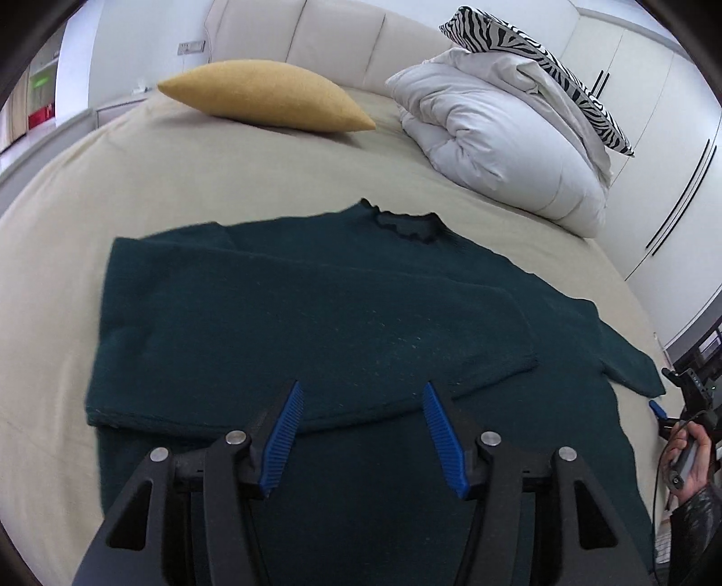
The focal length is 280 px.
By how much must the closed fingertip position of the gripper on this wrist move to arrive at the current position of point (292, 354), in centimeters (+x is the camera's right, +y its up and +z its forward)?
(-3.8, 1.1, 1.6)

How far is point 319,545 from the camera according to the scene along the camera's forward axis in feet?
0.291

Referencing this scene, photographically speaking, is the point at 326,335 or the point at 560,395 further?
the point at 560,395

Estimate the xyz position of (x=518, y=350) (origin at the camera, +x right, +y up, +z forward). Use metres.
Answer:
(0.132, -0.034, 0.206)

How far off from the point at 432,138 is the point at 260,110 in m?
0.395

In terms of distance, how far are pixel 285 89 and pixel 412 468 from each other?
521mm

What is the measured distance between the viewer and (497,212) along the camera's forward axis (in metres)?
0.422

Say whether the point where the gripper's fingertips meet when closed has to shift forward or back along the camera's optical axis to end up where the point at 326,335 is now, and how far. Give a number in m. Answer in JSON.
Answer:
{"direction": "forward", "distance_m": 0.032}

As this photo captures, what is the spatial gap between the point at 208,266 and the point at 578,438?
32.4cm

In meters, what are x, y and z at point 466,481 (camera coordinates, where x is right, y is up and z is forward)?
(0.029, -0.047, 0.062)

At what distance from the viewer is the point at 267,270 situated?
0.585 ft

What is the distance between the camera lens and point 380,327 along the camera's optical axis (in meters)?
0.178

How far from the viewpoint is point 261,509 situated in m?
0.092

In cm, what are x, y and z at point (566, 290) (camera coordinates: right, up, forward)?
(32.1, 3.1, 34.9)

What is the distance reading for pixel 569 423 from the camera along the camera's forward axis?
175 millimetres

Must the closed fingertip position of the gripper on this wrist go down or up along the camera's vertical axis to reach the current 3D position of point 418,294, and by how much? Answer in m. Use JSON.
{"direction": "up", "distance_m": 0.047}

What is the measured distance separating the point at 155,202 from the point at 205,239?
0.306 feet

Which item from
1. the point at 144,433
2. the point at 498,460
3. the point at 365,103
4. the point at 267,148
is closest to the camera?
the point at 498,460

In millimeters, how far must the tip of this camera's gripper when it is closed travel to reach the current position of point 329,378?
23

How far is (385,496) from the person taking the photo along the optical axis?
0.112m

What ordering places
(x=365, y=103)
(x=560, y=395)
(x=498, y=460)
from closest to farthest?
(x=498, y=460) → (x=560, y=395) → (x=365, y=103)

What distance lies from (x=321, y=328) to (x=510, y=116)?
1.650ft

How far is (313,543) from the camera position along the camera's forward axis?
8.8 centimetres

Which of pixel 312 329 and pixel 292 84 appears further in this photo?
pixel 292 84

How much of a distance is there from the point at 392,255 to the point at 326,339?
0.109 m

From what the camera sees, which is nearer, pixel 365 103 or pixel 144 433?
pixel 144 433

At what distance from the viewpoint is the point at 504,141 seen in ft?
1.196
